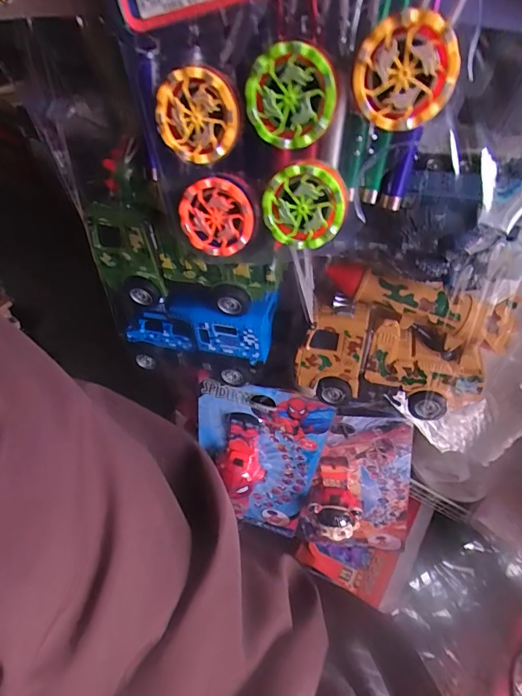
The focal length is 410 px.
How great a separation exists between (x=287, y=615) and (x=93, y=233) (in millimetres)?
274

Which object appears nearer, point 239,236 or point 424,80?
point 424,80

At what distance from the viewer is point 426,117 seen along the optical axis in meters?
0.183

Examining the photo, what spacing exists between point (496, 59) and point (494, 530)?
0.523 m

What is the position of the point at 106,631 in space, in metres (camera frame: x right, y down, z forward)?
(-0.056, 0.104, 0.151)

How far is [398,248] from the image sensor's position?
0.255 metres

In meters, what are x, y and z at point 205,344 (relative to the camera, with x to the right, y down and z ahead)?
(-0.048, -0.003, 0.361)

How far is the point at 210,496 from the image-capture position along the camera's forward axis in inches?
8.31

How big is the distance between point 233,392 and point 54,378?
256 millimetres

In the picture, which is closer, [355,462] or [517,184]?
[517,184]

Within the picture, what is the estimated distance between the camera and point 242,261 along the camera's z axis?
0.293 metres

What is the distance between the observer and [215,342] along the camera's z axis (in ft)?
1.168

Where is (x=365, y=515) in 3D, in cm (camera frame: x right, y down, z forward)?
(13.5, 21.6, 53.1)

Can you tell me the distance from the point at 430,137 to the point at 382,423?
257mm

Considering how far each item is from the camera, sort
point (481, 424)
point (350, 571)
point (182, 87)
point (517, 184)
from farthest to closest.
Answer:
point (350, 571)
point (481, 424)
point (517, 184)
point (182, 87)

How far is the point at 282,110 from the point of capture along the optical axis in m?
0.195

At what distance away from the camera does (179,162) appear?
23.4 centimetres

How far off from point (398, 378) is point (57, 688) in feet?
0.906

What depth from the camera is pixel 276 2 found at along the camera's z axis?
0.183 metres

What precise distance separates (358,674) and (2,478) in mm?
300

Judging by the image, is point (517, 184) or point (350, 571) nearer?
point (517, 184)

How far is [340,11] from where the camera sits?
0.190 metres

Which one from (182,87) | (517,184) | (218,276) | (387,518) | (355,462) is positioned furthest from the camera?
(387,518)
